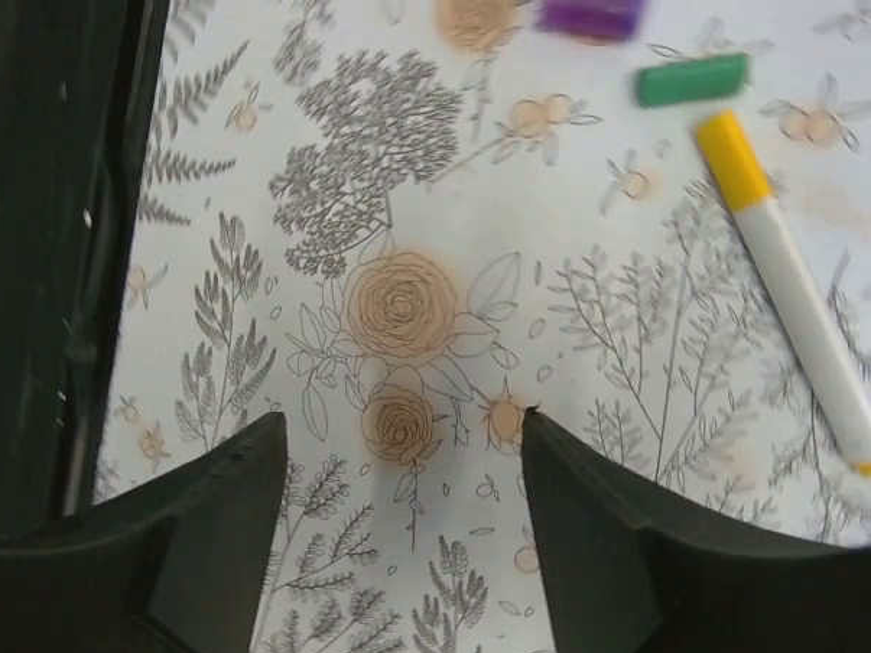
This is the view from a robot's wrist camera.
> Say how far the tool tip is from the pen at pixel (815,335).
around 13.6 centimeters
